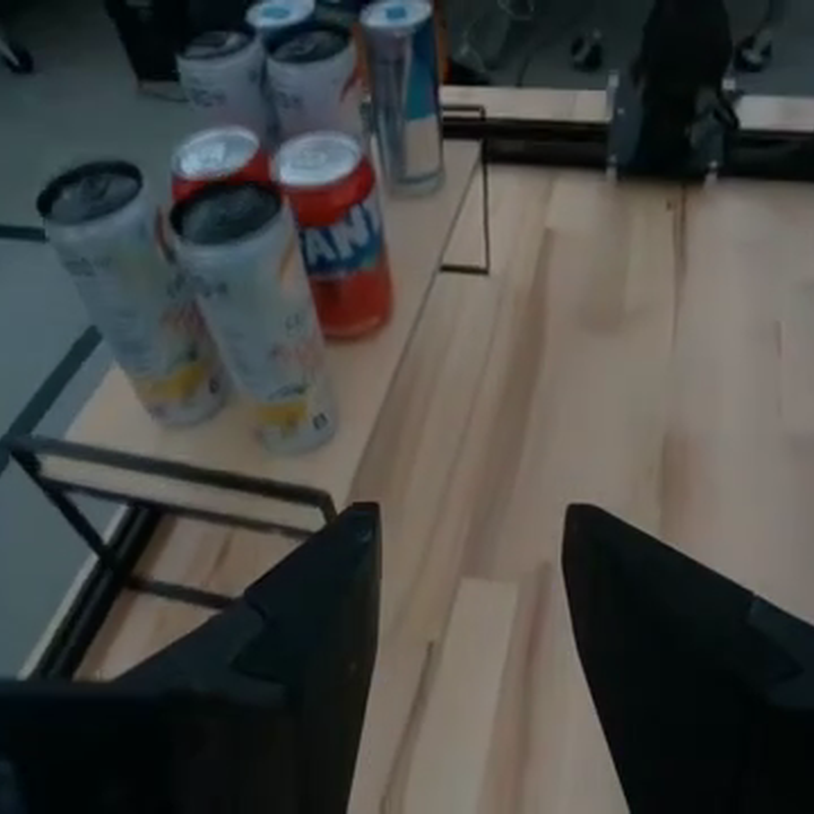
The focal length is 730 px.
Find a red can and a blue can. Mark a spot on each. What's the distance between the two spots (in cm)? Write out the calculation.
Red can: pixel (324, 172), depth ≈ 41.3 cm
Blue can: pixel (403, 37), depth ≈ 50.1 cm
Offset in the image plane ≈ 13.0 cm
Depth offset = 50.1 − 41.3 = 8.8 cm
Straight-line distance = √(offset in the image plane² + depth offset²) = √(13.0² + 8.8²) = 15.7 cm
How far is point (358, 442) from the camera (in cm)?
44.2
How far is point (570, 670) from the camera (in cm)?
48.7
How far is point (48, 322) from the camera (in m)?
2.125
